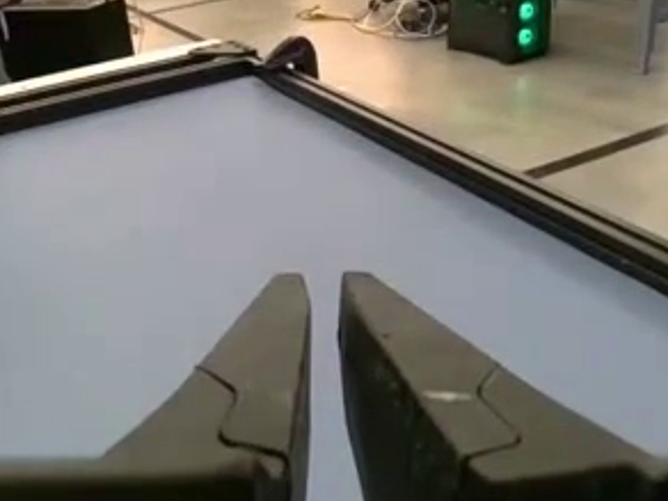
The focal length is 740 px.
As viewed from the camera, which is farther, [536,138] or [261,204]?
[536,138]

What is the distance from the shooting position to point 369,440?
0.09 metres

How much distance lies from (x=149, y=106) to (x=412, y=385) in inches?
26.46

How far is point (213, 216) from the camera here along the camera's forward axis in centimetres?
49.8

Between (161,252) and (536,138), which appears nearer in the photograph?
(161,252)

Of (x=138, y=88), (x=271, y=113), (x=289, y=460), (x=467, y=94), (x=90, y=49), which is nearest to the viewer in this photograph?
(x=289, y=460)

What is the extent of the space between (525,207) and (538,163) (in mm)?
2156

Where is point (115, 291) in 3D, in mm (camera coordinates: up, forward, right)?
(-24, 422, -127)

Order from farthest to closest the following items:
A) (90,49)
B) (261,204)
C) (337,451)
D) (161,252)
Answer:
1. (90,49)
2. (261,204)
3. (161,252)
4. (337,451)

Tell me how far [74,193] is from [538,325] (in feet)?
1.14

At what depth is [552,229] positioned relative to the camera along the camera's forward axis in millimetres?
452

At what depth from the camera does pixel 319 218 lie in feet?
1.59

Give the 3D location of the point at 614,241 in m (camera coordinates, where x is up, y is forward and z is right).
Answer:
(0.006, 0.424, 0.150)

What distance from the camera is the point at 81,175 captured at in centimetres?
56.9

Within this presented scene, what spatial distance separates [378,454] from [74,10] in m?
2.82

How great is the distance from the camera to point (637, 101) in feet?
9.66

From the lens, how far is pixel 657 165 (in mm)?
2479

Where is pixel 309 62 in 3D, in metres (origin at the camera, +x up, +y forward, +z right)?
(0.199, 0.776, -0.027)

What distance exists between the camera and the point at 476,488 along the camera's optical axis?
0.06m

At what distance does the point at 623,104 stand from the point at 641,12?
0.57 m

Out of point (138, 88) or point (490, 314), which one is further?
point (138, 88)

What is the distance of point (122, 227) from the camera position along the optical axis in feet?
1.60

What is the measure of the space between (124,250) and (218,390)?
1.354ft
